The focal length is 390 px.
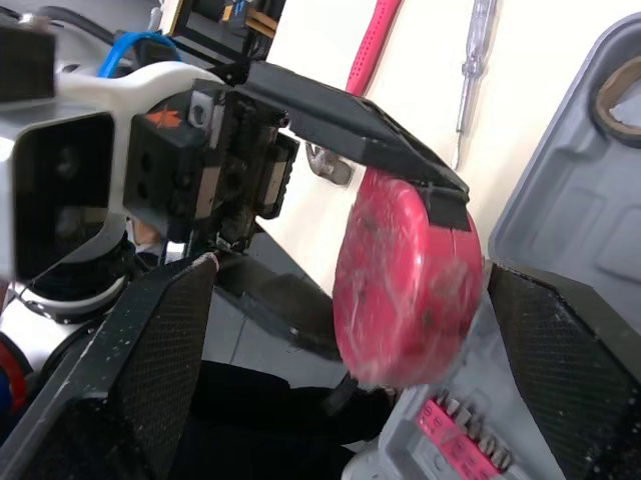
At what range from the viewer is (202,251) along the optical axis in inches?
5.64

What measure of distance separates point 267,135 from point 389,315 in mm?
86

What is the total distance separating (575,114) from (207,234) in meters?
0.165

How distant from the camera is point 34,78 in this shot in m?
0.098

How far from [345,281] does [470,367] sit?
0.393 ft

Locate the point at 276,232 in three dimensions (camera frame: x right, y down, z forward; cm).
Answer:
(-5.0, -1.3, 43.9)

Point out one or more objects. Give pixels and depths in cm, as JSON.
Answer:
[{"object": "tape measure", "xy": [407, 276], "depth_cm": 8.2}, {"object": "thin screwdriver", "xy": [473, 59], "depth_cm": 24.3}, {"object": "pink tool handle", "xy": [370, 39], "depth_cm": 33.6}]

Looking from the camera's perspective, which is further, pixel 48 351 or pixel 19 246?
pixel 48 351

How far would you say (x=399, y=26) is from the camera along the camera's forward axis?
32.9 centimetres

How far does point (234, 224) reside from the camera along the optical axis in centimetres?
15.6

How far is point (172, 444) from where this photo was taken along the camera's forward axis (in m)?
0.072

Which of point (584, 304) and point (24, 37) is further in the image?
point (24, 37)

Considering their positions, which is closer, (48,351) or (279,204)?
(279,204)

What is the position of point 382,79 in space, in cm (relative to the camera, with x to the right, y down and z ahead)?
(5.2, -14.2, 33.4)

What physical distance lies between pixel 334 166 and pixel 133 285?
278mm

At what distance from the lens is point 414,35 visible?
0.310m

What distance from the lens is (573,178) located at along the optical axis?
179mm

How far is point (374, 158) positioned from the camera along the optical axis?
0.096m
